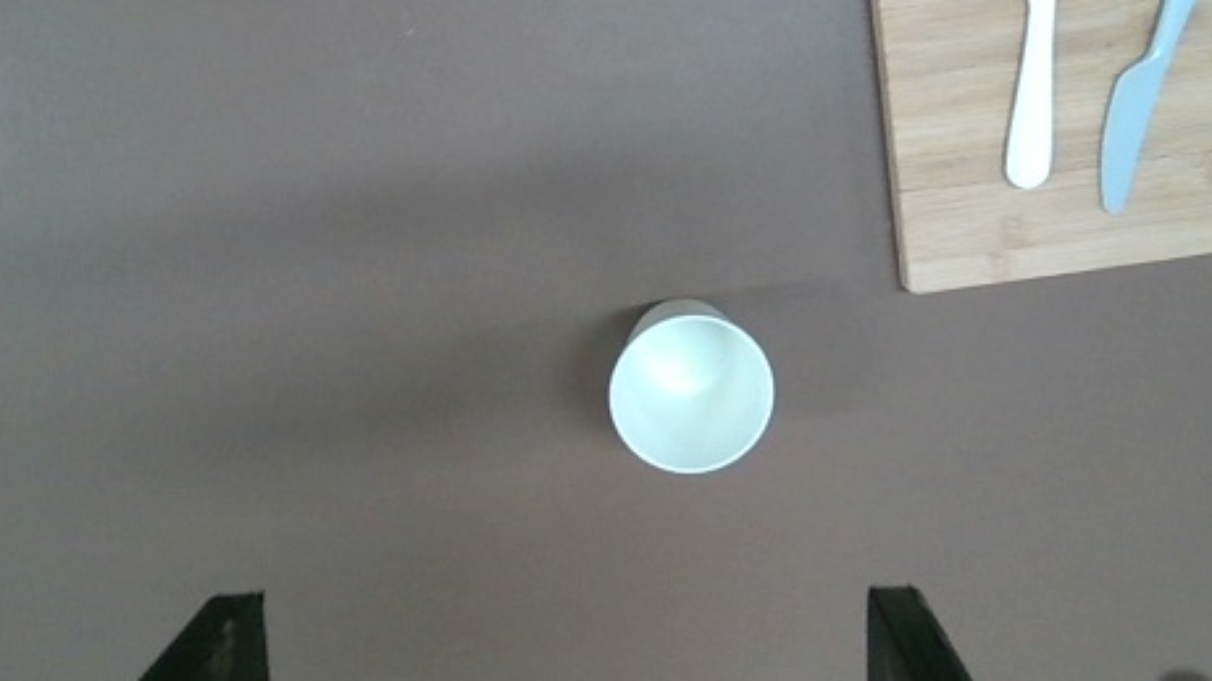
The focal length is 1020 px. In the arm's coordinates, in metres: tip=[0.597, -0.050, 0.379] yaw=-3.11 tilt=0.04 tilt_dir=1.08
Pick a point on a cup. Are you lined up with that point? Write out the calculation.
Cup: pixel (690, 382)
Where the gripper would land: (620, 240)
Error right in the picture ≈ 0.036 m
Error up in the picture ≈ -0.071 m
Picture right, in the arm's axes = (cos(yaw), sin(yaw)) = (cos(-3.11), sin(-3.11)) = (-1.000, -0.032)
Picture up, in the arm's axes = (-sin(yaw), cos(yaw)) = (0.032, -1.000)
Move = error right × picture right + error up × picture up = 0.036 × (-1.000, -0.032) + (-0.071) × (0.032, -1.000) = (-0.038, 0.070) m
Goal = tip + move = (0.597, -0.050) + (-0.038, 0.070) = (0.559, 0.020) m
Distance to move = √((-0.038)² + 0.070²) = 0.080 m
Lined up (within 0.02 m)? 0.080 ≥ 0.02, so no
